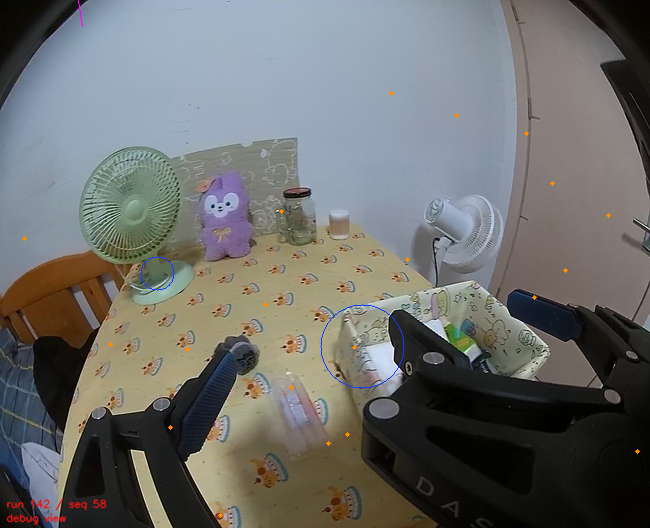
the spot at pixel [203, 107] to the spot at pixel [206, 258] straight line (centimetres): 41
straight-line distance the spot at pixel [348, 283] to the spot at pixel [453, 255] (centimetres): 49
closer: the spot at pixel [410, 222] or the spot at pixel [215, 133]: spot at pixel [215, 133]
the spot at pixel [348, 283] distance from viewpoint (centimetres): 48
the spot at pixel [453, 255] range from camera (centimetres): 77
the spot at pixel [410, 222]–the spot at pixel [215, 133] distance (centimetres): 72
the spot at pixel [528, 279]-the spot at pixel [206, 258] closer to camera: spot at pixel [206, 258]
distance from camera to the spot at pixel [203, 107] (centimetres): 47
